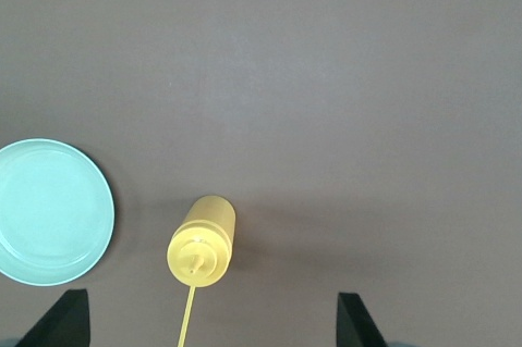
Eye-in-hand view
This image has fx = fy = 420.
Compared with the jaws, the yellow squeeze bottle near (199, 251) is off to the left.
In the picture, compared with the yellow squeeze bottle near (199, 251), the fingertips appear lower.
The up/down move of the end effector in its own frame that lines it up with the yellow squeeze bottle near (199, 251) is 0.06 m down.
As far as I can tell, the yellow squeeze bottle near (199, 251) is 0.40 m from the camera.
